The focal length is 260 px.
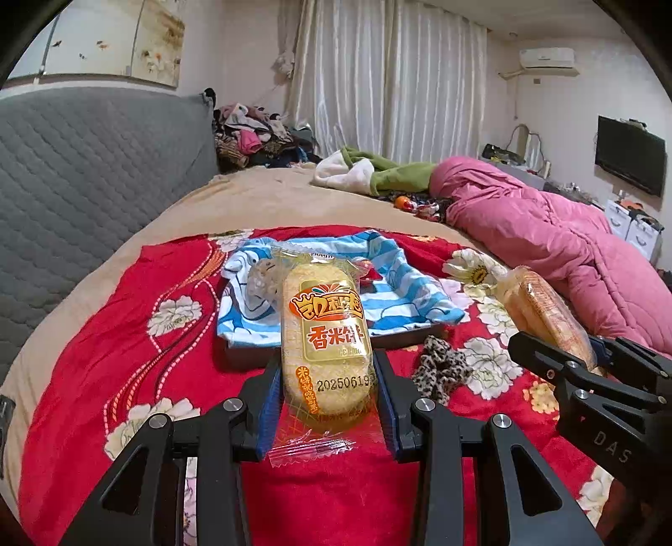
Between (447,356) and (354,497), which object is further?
(447,356)

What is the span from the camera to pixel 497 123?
2218 mm

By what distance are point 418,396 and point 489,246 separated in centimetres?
73.4

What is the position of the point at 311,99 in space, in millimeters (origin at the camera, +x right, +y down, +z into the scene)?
(-197, -1832, 2038)

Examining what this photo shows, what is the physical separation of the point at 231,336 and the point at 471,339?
326mm

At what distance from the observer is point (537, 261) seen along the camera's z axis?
0.527 m

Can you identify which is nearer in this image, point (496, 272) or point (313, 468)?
point (313, 468)

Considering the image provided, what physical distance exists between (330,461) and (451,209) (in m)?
0.822

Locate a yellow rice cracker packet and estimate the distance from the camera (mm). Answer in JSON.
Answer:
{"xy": [326, 336], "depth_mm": 105}

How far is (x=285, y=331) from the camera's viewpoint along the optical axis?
108mm

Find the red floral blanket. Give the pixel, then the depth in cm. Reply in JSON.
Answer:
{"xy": [126, 336], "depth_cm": 29.3}

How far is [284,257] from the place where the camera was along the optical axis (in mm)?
132

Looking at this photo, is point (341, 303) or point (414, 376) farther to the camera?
point (414, 376)

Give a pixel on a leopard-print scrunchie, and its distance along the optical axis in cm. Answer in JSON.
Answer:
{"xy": [441, 372], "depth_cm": 27.5}

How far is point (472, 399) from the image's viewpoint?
0.260 m

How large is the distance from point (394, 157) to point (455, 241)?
2.154 metres

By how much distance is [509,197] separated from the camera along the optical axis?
666 millimetres

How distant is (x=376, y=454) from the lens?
0.689ft

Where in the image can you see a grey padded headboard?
(84,177)

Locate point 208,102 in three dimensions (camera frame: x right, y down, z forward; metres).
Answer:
(-0.847, -1.272, 1.293)

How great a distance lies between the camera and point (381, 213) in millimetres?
849
